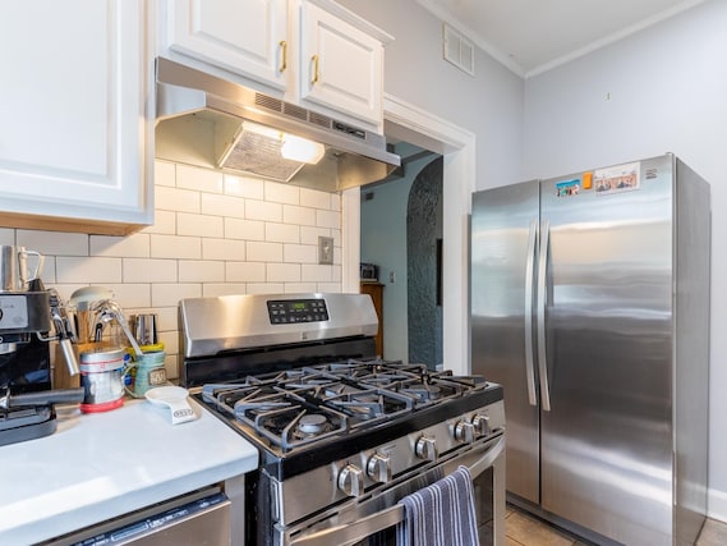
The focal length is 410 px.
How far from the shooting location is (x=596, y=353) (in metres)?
1.82

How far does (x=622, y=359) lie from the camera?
1.75m

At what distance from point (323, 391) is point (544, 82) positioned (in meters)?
2.77

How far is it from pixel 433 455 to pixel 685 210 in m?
1.59

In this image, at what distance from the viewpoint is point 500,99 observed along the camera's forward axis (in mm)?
2745

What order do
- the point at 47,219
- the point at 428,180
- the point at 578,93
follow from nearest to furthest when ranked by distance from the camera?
the point at 47,219 < the point at 578,93 < the point at 428,180

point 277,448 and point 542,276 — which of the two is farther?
point 542,276

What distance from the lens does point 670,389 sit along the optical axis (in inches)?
64.6

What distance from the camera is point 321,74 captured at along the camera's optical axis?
1.33 meters

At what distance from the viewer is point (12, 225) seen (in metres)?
1.09

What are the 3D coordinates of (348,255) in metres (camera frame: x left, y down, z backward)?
(0.07, -0.08, -1.91)

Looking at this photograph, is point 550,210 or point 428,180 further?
point 428,180

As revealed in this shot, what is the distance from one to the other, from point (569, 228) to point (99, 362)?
1.90 metres

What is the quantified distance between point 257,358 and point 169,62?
929mm

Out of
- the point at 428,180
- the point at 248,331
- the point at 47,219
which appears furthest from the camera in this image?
the point at 428,180

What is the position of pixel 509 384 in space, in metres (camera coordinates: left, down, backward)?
(-0.76, 0.58, -2.13)

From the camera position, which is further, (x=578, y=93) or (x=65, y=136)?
(x=578, y=93)

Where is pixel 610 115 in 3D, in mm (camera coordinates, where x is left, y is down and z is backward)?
(-1556, -991, -2568)

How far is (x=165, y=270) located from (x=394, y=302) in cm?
342

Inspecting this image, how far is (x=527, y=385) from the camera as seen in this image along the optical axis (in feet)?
6.70

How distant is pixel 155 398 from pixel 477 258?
1.73 meters

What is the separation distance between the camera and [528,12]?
7.49 ft

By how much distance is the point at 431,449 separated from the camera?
1.00 m
